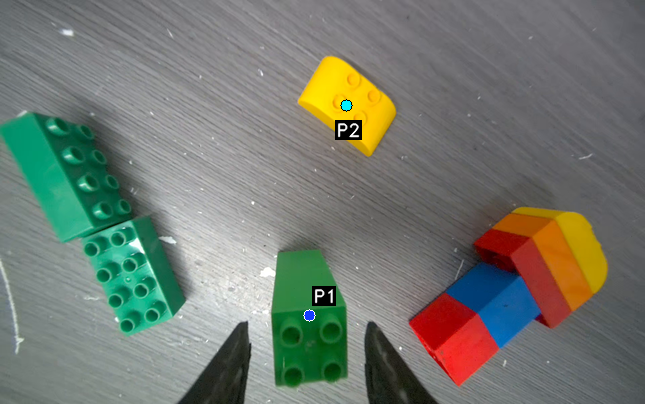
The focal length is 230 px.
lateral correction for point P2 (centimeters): right by 2.0
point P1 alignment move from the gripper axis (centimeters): left by 0.1; up by 1.2
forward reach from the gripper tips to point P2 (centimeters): 8.8
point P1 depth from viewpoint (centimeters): 8.8
